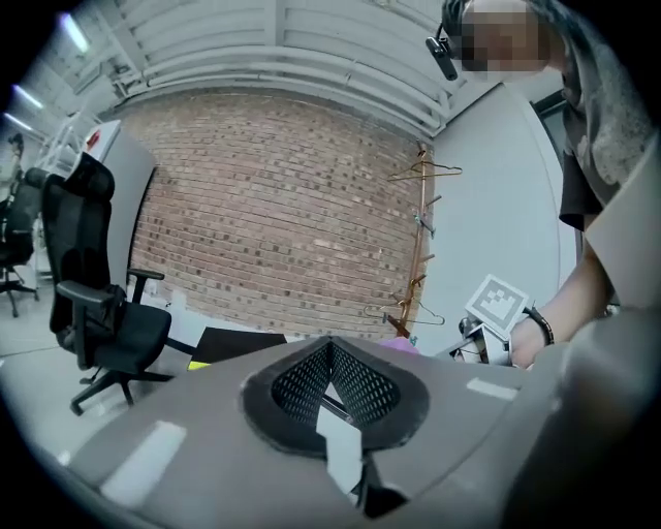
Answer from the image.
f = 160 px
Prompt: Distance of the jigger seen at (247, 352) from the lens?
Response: I don't see the jigger anywhere in the frame.

Prompt: Range to the spot at pixel (242, 235)?
Response: Close to 101.0 cm.

Prompt: Where in the image can you see a red-brown brick wall?
Response: (279, 206)

Prompt: Please tell me the depth of the spot at pixel (269, 266) as seen from the camera.
Response: Maybe 105.4 cm.

